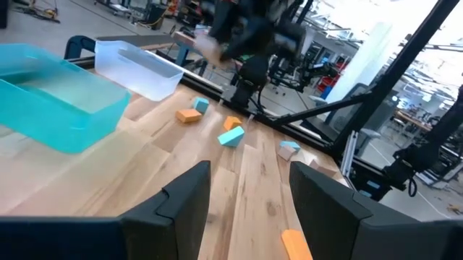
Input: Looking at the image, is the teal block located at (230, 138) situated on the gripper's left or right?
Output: Hmm, left.
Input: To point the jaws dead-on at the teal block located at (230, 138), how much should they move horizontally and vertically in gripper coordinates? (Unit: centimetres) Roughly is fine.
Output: It's 2 cm left and 13 cm down in the gripper's frame.
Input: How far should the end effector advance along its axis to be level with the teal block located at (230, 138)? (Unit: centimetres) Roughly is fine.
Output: Approx. 39 cm.
